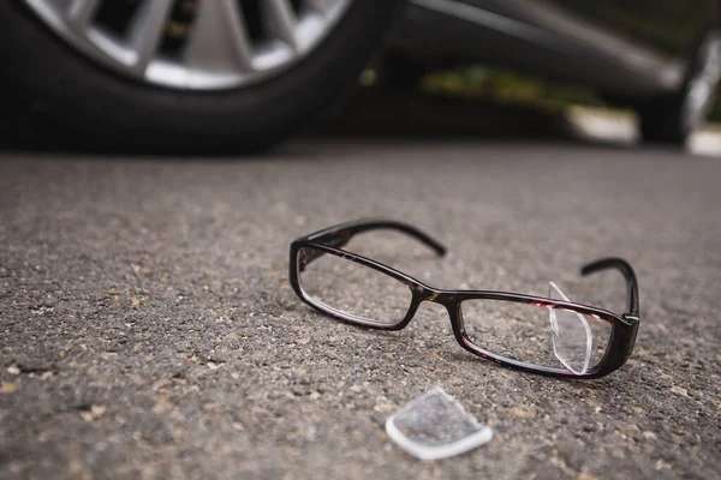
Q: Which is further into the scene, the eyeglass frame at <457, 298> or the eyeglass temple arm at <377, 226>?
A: The eyeglass temple arm.
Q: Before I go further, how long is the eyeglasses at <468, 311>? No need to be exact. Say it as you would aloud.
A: Fourteen centimetres.
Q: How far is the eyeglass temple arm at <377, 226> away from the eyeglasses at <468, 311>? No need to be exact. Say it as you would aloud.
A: Eight centimetres.
